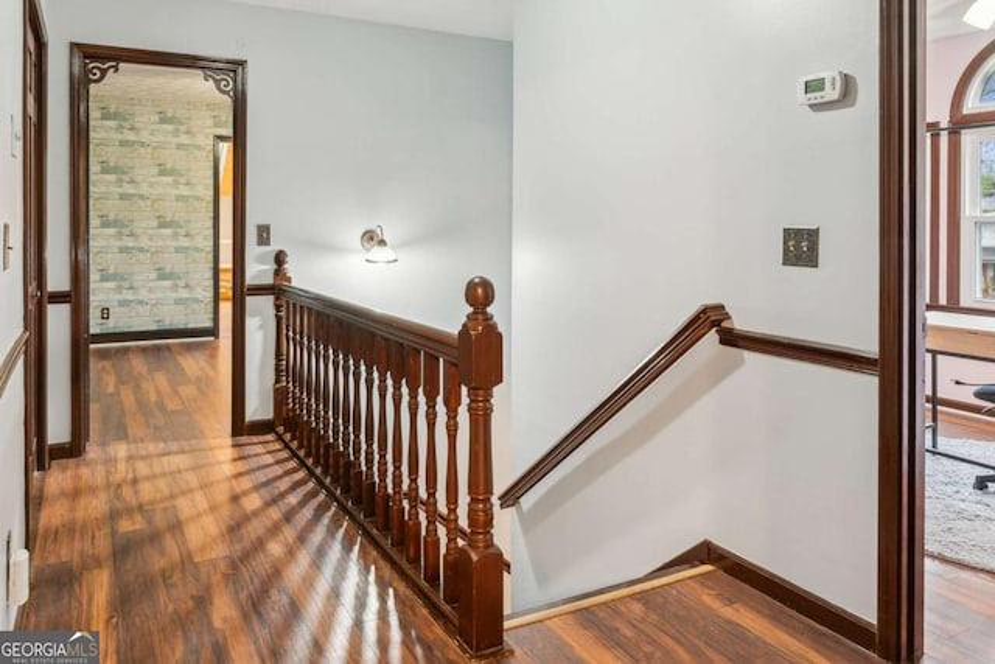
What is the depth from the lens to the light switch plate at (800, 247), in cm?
224.0
